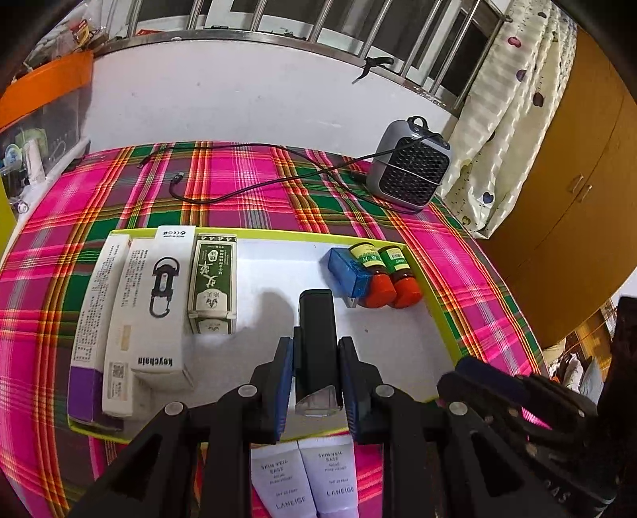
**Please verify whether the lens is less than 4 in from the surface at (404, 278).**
No

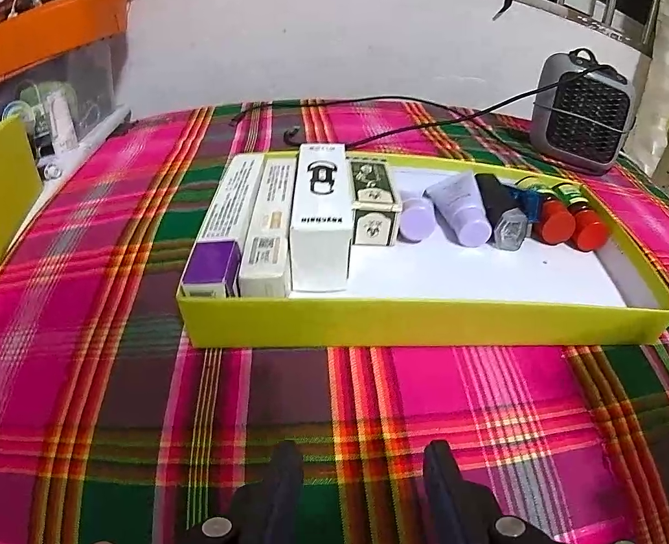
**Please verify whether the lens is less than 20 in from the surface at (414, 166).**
Yes

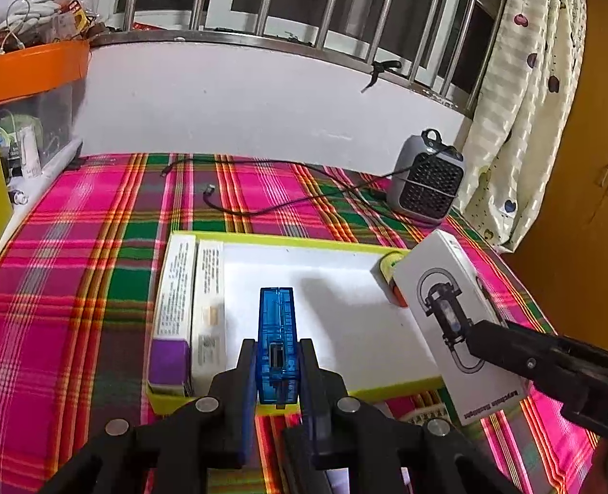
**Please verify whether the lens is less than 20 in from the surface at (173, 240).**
Yes

